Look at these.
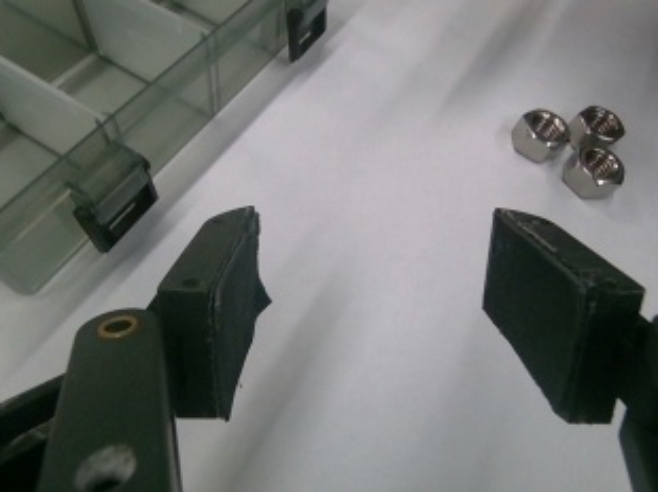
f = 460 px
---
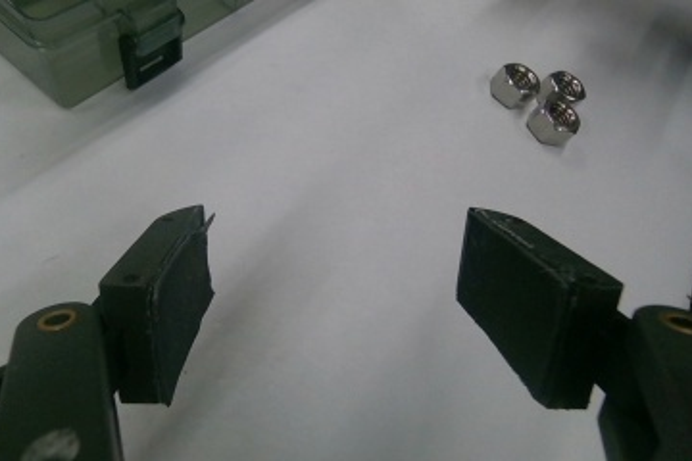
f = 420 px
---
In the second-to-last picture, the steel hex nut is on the right.
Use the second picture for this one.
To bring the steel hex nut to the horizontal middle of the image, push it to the left.
